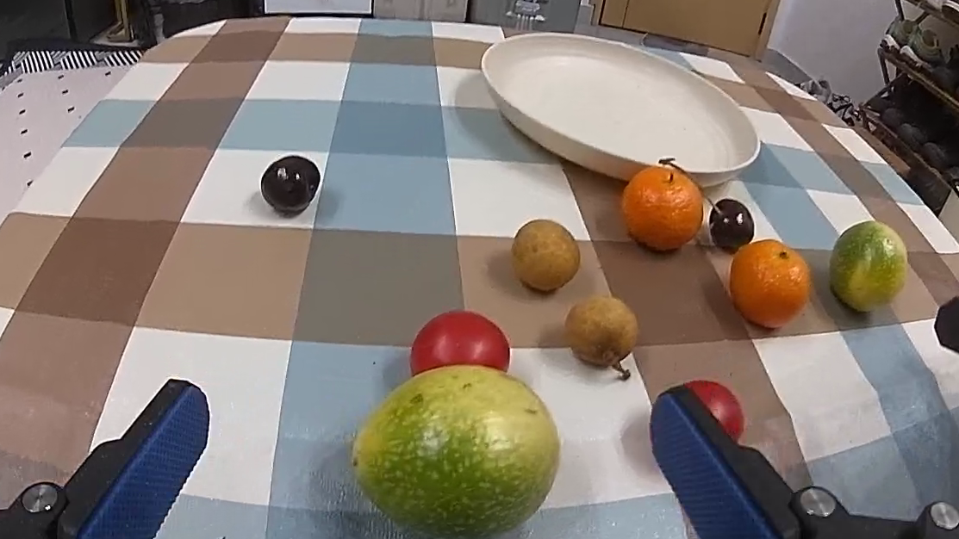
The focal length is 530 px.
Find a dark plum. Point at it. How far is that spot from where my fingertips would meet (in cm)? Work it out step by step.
Where the fingertips would meet: at (425, 371), depth ~ 13.1 cm
Dark plum: at (289, 184), depth ~ 30.2 cm
Forward = object depth - fingertip depth = 30.2 - 13.1 = 17.1 cm
Right of the fingertips ~ -7.9 cm
Down from the fingertips ~ -6.3 cm
Total distance = sqrt(forward**2 + right**2 + down**2) = sqrt(17.1**2 + (-7.9)**2 + (-6.3)**2) = 19.9 cm
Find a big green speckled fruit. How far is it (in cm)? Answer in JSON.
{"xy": [457, 453], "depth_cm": 14.5}
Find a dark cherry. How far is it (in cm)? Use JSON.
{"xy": [731, 223], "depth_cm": 31.4}
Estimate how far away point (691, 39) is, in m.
2.840
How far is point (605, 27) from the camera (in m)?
2.790
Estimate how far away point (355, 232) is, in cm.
30.9
